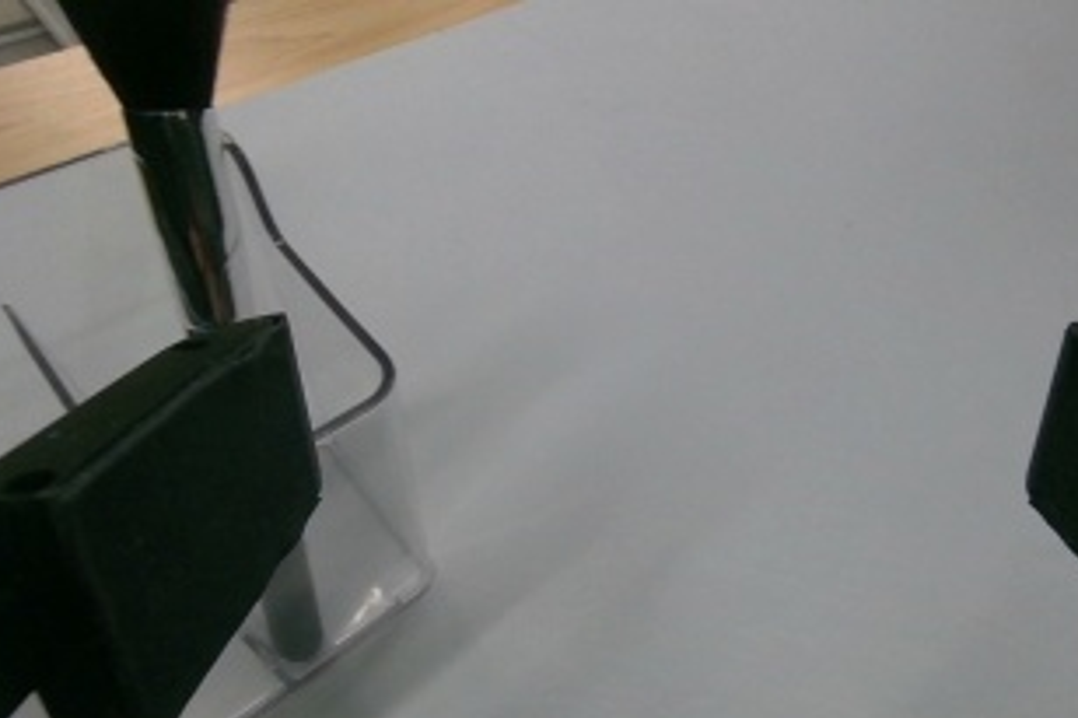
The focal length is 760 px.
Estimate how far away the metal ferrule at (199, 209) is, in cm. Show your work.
Real span ≈ 1.3 cm
Opposite edges: (156, 223), (232, 199)
Apparent span = √((232 − 156)² + (223 − 199)²) = 80 px
Depth = focal length × real span / apparent span = 760 × 1.3 / 80 = 12.3 cm
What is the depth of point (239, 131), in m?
0.282
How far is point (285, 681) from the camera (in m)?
0.176
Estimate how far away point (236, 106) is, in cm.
28.9
